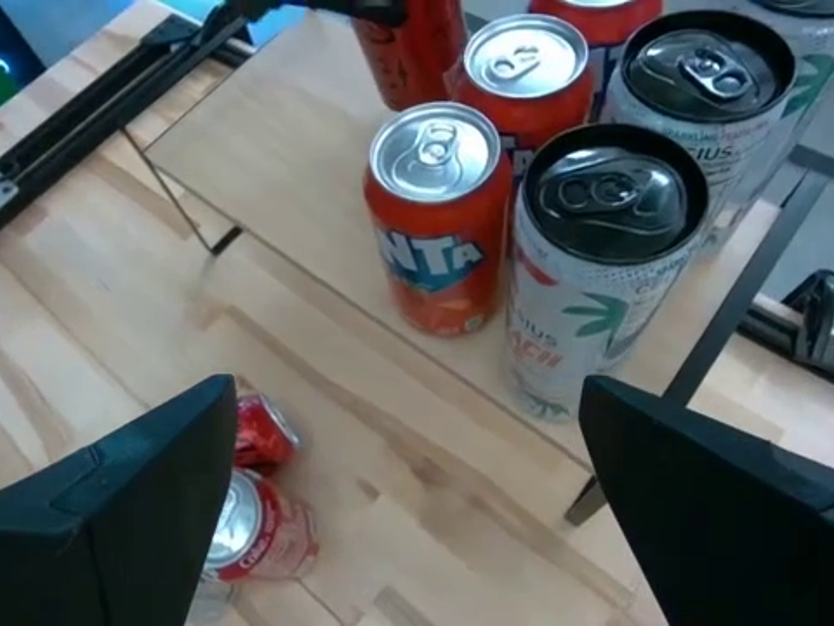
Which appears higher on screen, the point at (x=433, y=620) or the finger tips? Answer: The finger tips.
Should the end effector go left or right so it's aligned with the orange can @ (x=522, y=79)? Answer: Right.
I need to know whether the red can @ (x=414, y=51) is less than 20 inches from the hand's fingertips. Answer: Yes.
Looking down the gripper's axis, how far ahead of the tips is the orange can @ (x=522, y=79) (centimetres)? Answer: 17.3 centimetres.
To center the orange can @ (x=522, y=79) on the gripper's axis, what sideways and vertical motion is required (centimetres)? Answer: Right by 5.5 centimetres, then up by 6.4 centimetres.
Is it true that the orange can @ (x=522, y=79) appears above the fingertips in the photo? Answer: Yes.
